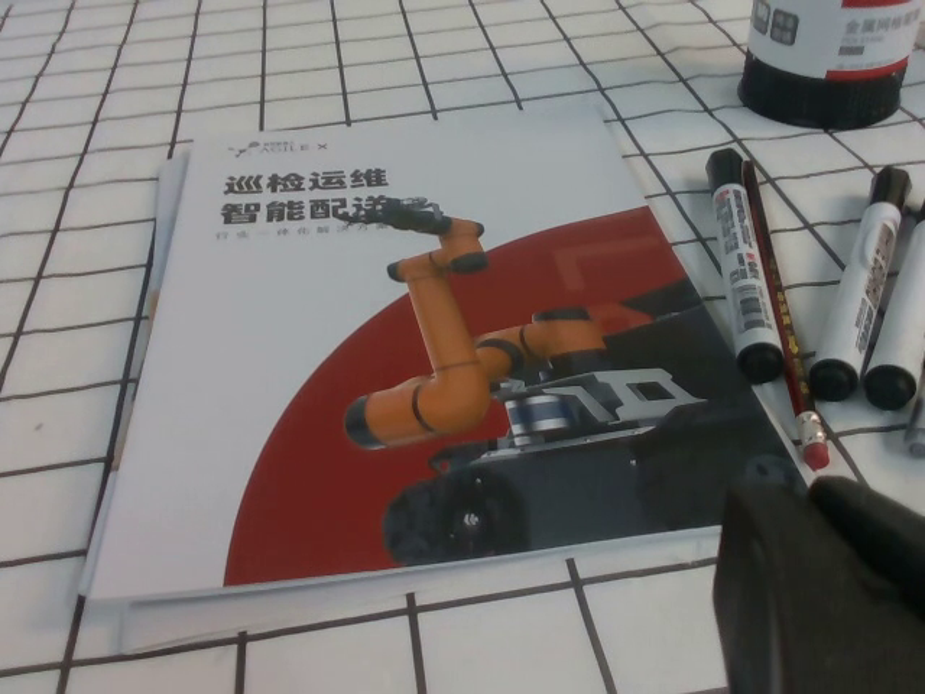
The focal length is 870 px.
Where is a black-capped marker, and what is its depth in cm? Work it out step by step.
Position in the image: (756, 340)
Edge pixels: (721, 270), (762, 263)
Size in pixels = √((762 - 721)² + (270 - 263)²) = 42 px
Physical size ≈ 1.6 cm
Distance from the camera = focal length · physical size / size in pixels = 870 · 1.6 / 42 = 33.1 cm
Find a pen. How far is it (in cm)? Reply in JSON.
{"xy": [811, 433], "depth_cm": 29.4}
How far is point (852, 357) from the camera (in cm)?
30.5
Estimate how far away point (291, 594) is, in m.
0.263
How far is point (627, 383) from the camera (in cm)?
31.6
